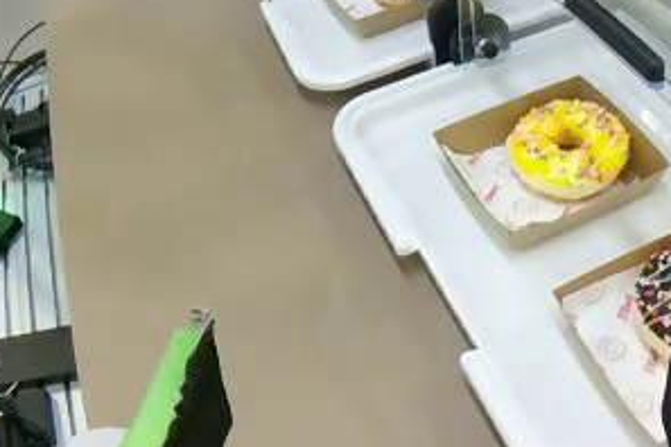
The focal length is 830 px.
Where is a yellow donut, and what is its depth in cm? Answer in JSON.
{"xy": [568, 147], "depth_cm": 65.2}
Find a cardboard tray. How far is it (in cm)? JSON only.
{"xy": [387, 19], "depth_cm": 81.3}
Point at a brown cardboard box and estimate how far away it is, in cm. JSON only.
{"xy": [482, 132], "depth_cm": 68.5}
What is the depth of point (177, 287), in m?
0.623
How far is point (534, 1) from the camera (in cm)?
80.5
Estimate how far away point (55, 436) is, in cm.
67.8
